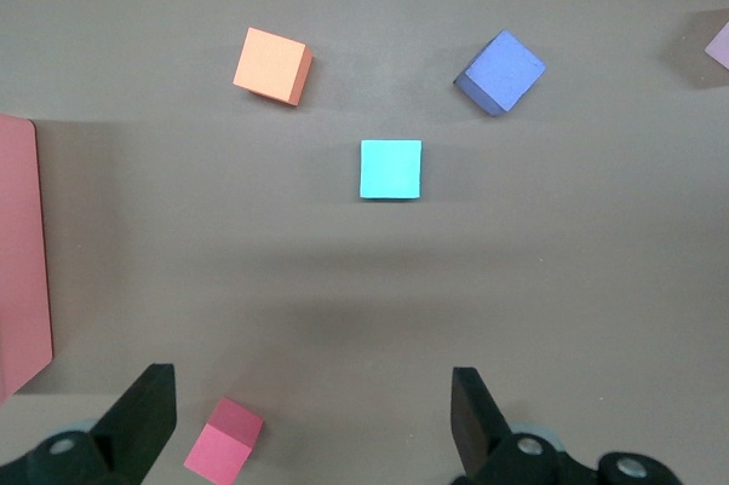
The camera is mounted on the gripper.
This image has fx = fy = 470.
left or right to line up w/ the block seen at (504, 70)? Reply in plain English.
To grasp the block seen at (504, 70), the jaws have to slide right.
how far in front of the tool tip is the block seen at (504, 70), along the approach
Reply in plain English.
Depth-wise, along the approach, the block seen at (504, 70) lies in front of the fingers by 31.5 cm.
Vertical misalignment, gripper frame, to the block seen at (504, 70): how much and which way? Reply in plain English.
In the gripper's frame, the block seen at (504, 70) sits relative to its pointing line, up or down, at 16.4 cm up.
